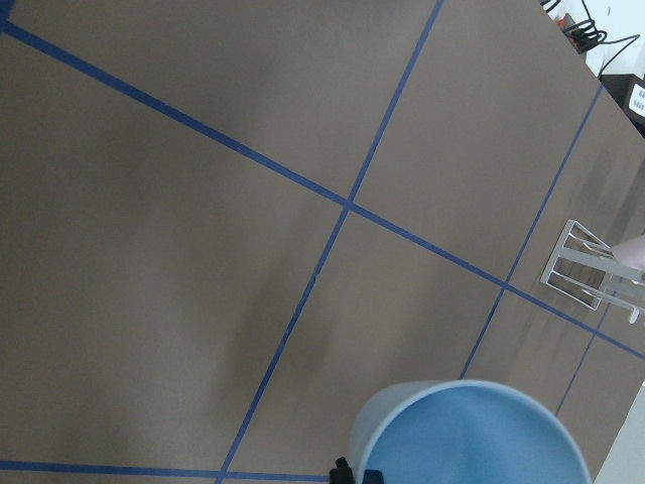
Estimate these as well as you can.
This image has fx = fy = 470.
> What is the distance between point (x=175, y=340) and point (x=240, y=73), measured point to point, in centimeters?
Roughly 30.3 centimeters.
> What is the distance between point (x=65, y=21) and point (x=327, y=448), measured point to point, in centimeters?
Roughly 62.9 centimeters.
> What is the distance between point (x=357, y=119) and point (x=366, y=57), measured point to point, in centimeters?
Roughly 7.3 centimeters.
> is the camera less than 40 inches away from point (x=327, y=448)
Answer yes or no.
yes
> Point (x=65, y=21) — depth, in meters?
0.402 meters from the camera.
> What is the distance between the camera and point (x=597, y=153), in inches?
Point (x=597, y=153) sits about 34.7 inches away.
